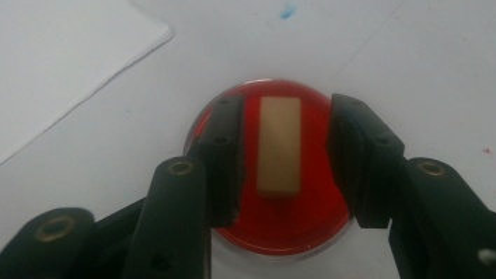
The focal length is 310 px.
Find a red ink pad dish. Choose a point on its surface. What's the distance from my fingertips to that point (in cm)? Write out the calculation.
Where the fingertips would meet: at (287, 128), depth: about 11.2 cm
Red ink pad dish: at (293, 219), depth: about 12.2 cm
Ahead = object depth - fingertip depth = 12.2 - 11.2 = 1.0 cm
Right of the fingertips: about 0.4 cm
Down from the fingertips: about 3.7 cm
Distance = sqrt(ahead^2 + right^2 + down^2) = sqrt(1.0^2 + 0.4^2 + 3.7^2) = 3.9 cm
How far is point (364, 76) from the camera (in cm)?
16.8
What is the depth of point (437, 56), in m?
0.18
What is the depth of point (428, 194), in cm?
6.1
